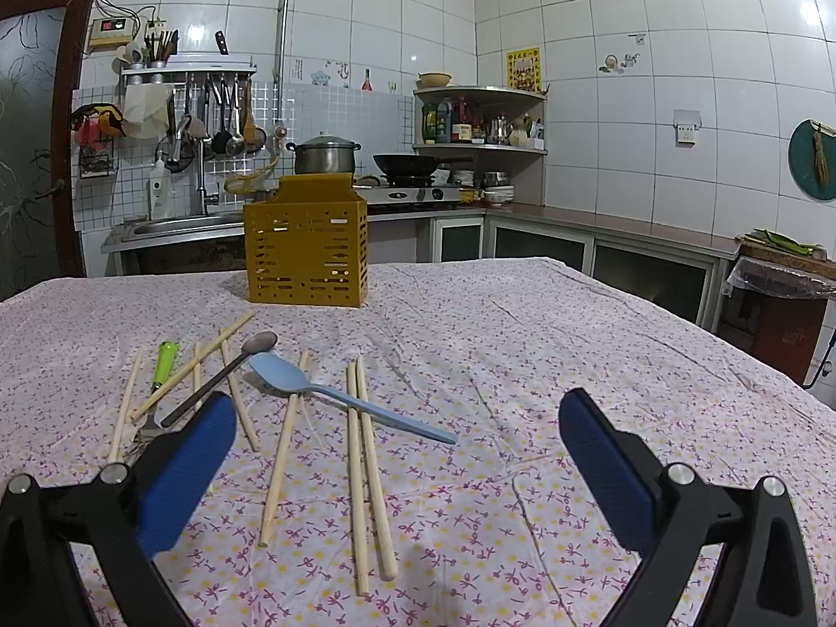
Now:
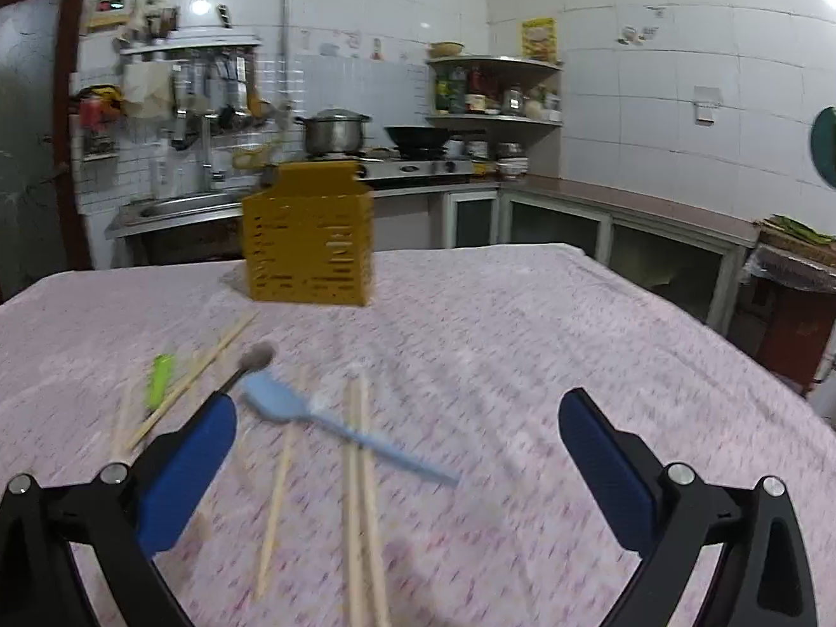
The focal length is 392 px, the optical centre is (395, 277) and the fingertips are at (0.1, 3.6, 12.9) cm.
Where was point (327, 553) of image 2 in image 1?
[333, 503]
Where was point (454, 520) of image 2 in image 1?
[453, 473]
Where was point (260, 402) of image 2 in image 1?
[265, 378]
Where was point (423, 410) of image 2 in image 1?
[418, 385]
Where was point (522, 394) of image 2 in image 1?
[512, 372]
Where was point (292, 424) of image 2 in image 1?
[295, 396]
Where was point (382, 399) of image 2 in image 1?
[379, 377]
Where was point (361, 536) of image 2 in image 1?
[365, 486]
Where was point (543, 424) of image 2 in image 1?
[532, 395]
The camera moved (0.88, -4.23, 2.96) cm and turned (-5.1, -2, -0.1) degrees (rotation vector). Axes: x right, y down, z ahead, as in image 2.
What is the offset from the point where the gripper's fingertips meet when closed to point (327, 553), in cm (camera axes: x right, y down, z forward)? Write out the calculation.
In image 1: (333, 503)
Lens distortion: too large to triangulate
Depth ≈ 17.2 cm
Right of the camera ≈ -3.7 cm
Down from the camera ≈ 15.1 cm
From the fingertips = (right, down, depth) - fingertips = (-3.7, 15.1, 17.2) - (0.1, 3.6, 12.9) = (-3.8, 11.5, 4.3) cm
Between the fingers? no
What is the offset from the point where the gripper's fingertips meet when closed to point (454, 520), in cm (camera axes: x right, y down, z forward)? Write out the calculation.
In image 1: (453, 473)
Lens distortion: too large to triangulate
Depth ≈ 19.5 cm
Right of the camera ≈ 3.5 cm
Down from the camera ≈ 14.2 cm
From the fingertips = (right, down, depth) - fingertips = (3.5, 14.2, 19.5) - (0.1, 3.6, 12.9) = (3.4, 10.6, 6.6) cm
Between the fingers? no
